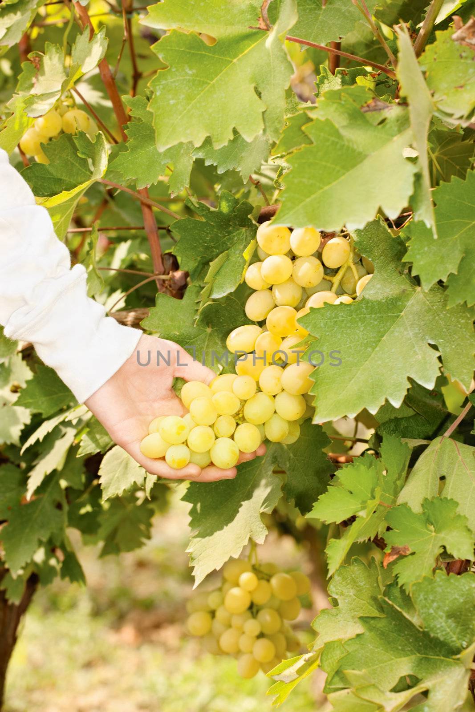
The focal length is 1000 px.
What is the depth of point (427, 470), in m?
0.765
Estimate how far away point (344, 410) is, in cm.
71.0
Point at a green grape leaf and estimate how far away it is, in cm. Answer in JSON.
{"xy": [348, 165], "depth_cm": 64.9}
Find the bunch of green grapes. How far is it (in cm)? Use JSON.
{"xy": [249, 614], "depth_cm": 111.9}
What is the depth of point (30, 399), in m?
1.011
